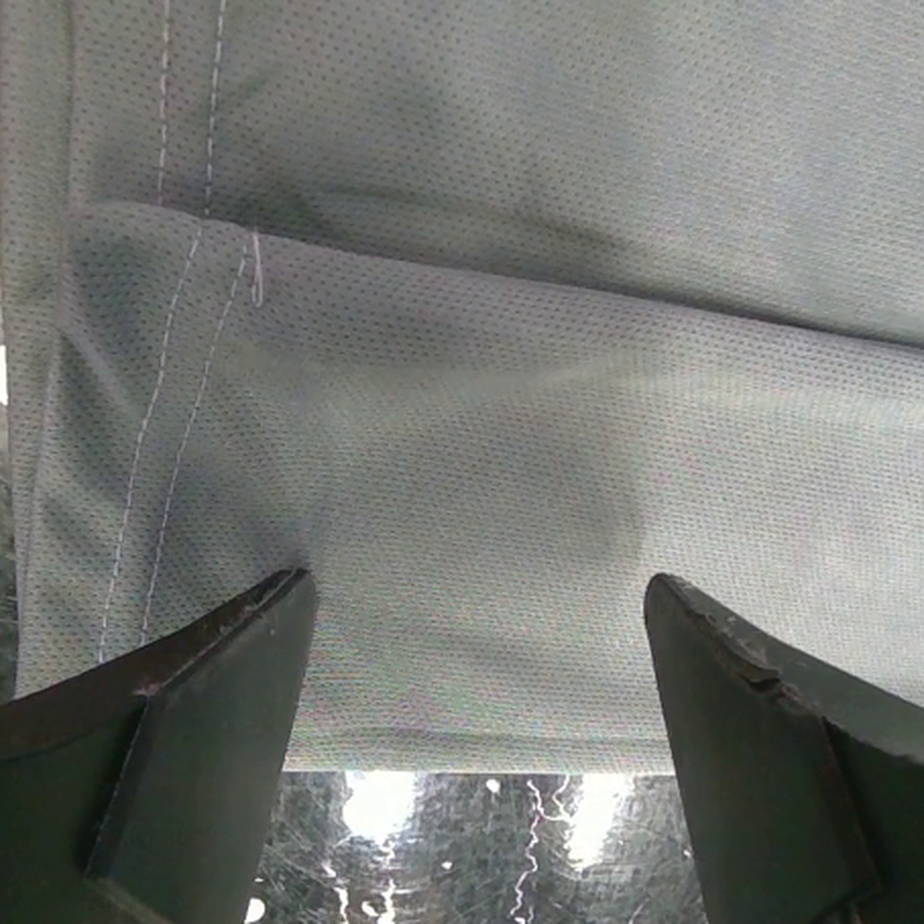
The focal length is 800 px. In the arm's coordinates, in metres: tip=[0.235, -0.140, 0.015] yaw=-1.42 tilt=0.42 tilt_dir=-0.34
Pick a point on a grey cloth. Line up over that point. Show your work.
Grey cloth: at (373, 279)
Going straight down, the gripper lands at: (466, 578)
Offset right in the image ≈ -0.015 m
Offset up in the image ≈ 0.058 m
Image right, in the arm's axes = (cos(yaw), sin(yaw)) = (cos(-1.42), sin(-1.42)) = (0.150, -0.989)
Image up, in the arm's axes = (-sin(yaw), cos(yaw)) = (0.989, 0.150)
Move = offset right * image right + offset up * image up = -0.015 * (0.150, -0.989) + 0.058 * (0.989, 0.150) = (0.055, 0.024) m
Goal = tip + move = (0.235, -0.140) + (0.055, 0.024) = (0.290, -0.116) m
Distance to move = sqrt(0.055^2 + 0.024^2) = 0.060 m
Already lined up (within 0.02 m)? 0.060 >= 0.02, so no
